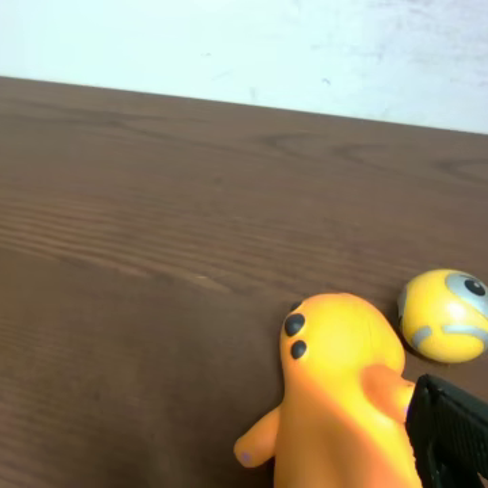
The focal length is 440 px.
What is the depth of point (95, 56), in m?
0.60
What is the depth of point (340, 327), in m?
0.22
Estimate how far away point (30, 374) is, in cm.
26.8
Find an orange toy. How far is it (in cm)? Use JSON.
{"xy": [332, 434], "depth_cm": 18.8}
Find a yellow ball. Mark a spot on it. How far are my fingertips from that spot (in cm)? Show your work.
Where the fingertips would meet: at (188, 400), depth: about 9.5 cm
Yellow ball: at (448, 302), depth: about 25.5 cm
Ahead = object depth - fingertip depth = 25.5 - 9.5 = 16.0 cm
Right of the fingertips: about 14.9 cm
Down from the fingertips: about 0.0 cm
Total distance = sqrt(ahead^2 + right^2 + down^2) = sqrt(16.0^2 + 14.9^2 + 0.0^2) = 21.9 cm
